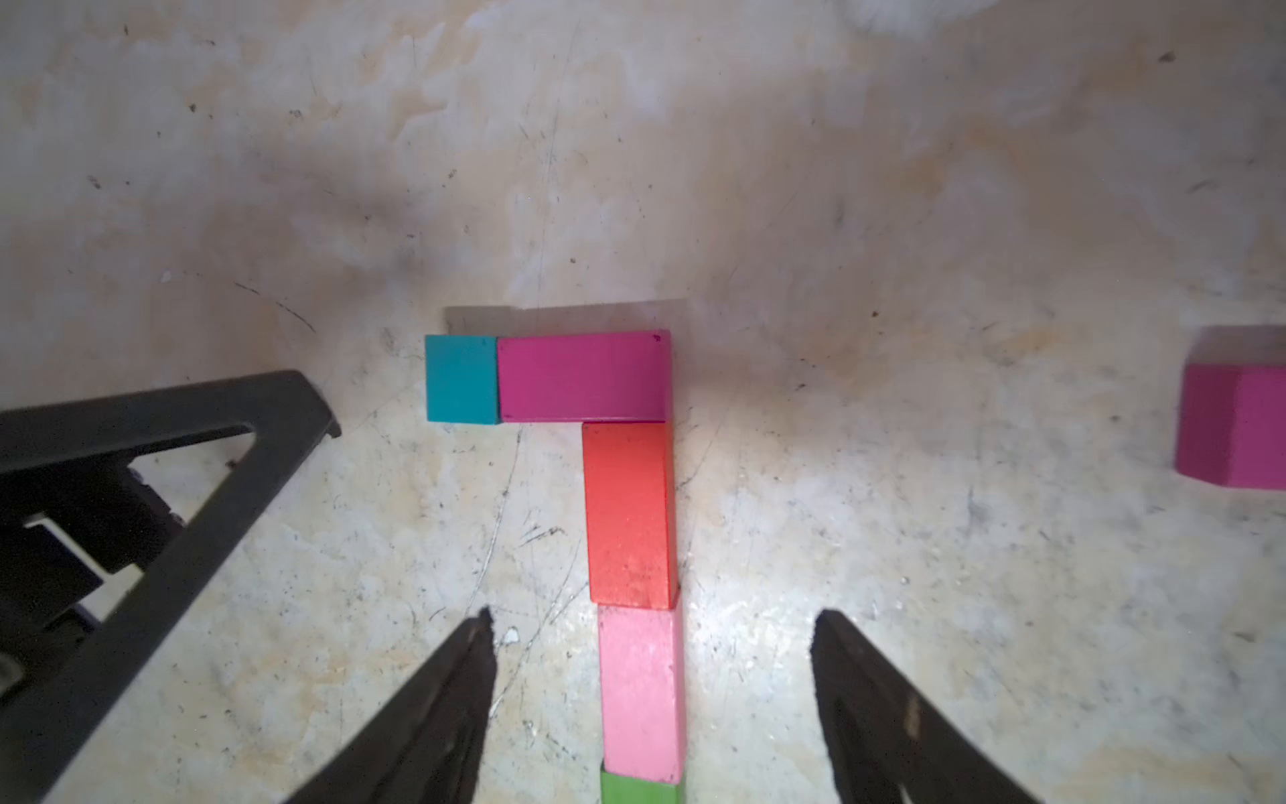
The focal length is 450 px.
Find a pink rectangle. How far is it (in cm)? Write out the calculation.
Pixel: (641, 693)
Endpoints: (601, 696), (683, 693)
Span in the image = √((683 - 601)² + (696 - 693)²) = 82 px
Actual span ≈ 3.1 cm
Depth = focal length × actual span / span in the image = 450 × 3.1 / 82 = 17.0 cm
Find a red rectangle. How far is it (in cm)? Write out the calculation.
Pixel: (629, 512)
Endpoints: (627, 423), (633, 608)
Span in the image = √((633 - 627)² + (608 - 423)²) = 185 px
Actual span ≈ 6.2 cm
Depth = focal length × actual span / span in the image = 450 × 6.2 / 185 = 15.1 cm
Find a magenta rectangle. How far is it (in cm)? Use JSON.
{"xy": [583, 374], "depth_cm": 16.0}
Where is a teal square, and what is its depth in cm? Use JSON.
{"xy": [461, 380], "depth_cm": 17.1}
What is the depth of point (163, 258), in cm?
21.8
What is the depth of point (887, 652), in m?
0.158
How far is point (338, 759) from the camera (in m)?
0.061
